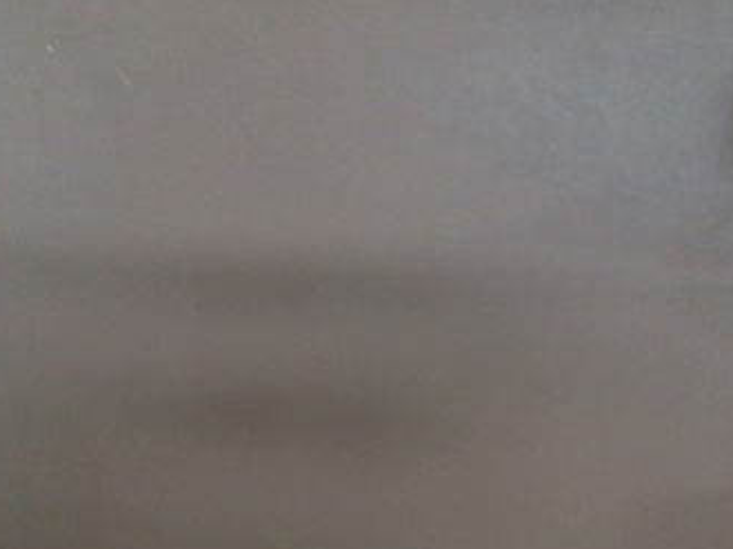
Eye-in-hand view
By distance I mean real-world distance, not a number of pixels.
### How far is the spot at <654, 527> located from the spot at <41, 403>?
439mm

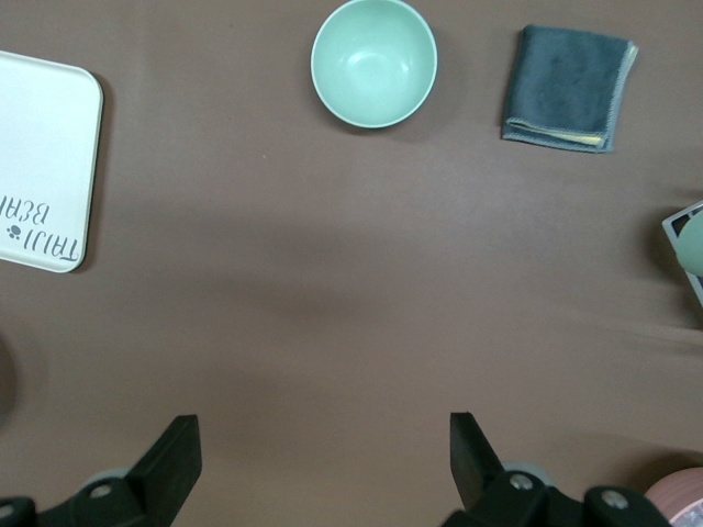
### How far is the spot at <426, 403> located from the spot at <33, 101>?
641mm

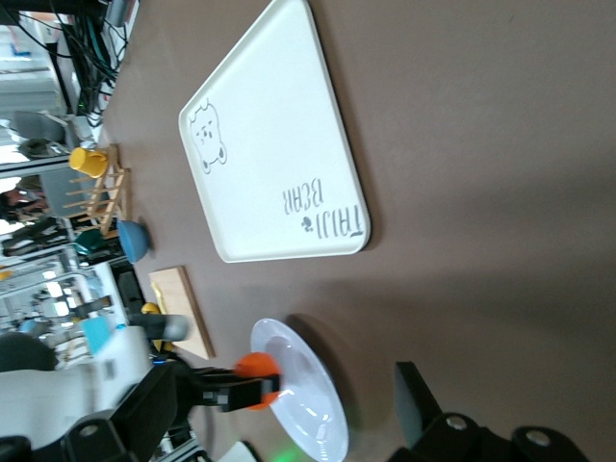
### How far is the spot at <146, 292> located from the spot at <389, 275>?
1177mm

